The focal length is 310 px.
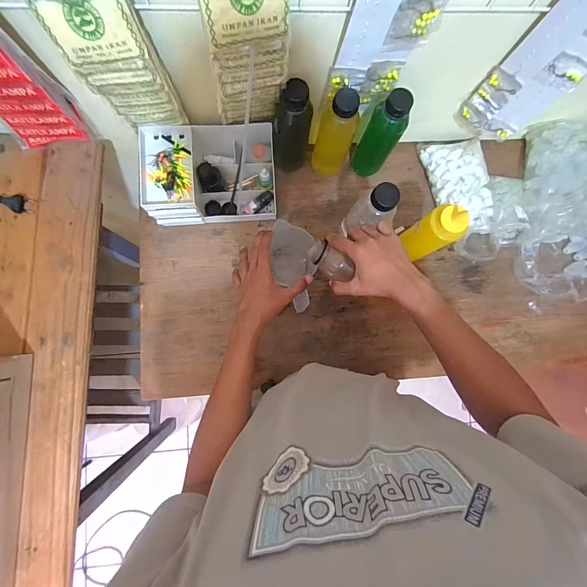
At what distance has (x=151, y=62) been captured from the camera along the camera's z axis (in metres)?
0.392

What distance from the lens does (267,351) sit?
0.595 meters

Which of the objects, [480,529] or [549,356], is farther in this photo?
[549,356]

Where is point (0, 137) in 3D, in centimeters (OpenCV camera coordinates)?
(-49.0, -26.1, 52.6)

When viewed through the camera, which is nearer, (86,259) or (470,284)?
(86,259)

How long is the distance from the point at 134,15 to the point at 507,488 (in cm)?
55.6

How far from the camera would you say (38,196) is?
526mm

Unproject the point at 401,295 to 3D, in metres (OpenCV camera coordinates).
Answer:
(0.144, 0.003, 0.420)

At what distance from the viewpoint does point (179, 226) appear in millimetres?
616

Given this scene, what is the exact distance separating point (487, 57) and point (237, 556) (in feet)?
2.587

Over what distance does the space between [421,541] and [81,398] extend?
1.716ft

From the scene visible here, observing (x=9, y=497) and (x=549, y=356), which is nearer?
(x=9, y=497)

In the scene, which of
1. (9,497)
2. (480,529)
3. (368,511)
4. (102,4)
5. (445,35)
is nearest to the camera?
(480,529)

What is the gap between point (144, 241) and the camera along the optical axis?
2.000 ft

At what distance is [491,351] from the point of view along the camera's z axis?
0.387 metres

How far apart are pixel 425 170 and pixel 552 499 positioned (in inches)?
23.87

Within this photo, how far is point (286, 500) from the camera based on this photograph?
0.740ft

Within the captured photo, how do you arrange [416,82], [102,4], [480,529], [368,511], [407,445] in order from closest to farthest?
[480,529] < [368,511] < [407,445] < [102,4] < [416,82]

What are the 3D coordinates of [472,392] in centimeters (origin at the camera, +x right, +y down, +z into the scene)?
(22.3, 12.4, 39.3)

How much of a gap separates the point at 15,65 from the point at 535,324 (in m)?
0.931

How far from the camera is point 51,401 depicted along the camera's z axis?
0.490 metres

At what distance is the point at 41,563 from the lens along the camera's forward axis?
468 mm
